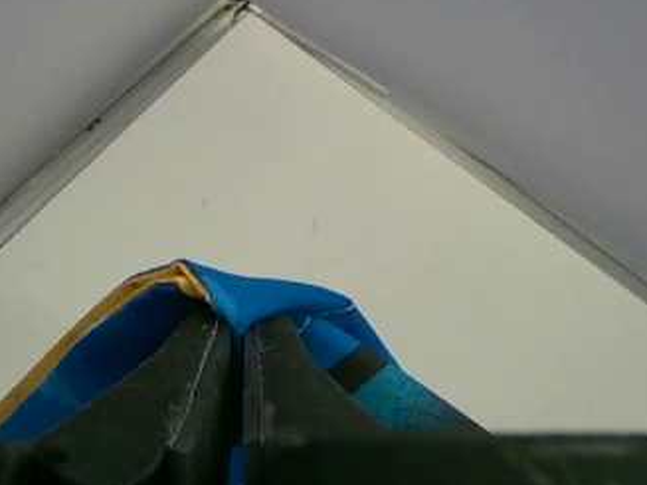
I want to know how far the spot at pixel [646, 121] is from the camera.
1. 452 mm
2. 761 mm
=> 2
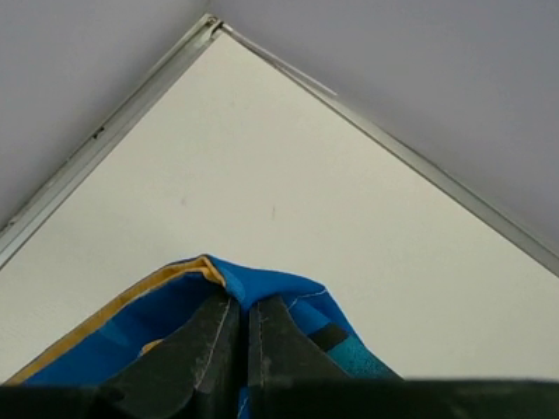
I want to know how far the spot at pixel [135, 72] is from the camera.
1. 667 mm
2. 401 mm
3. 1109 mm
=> 1
